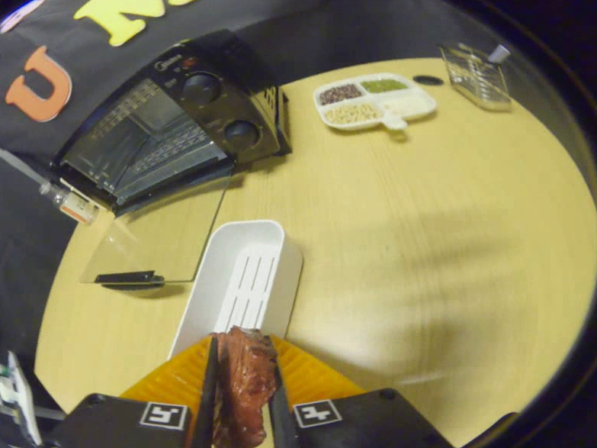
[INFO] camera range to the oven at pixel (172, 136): 15.7 in
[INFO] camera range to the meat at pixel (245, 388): 3.1 in
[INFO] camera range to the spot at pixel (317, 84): 16.2 in
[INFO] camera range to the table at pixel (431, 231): 7.0 in
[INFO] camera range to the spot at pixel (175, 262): 9.9 in
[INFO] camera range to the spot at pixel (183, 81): 6.9 in
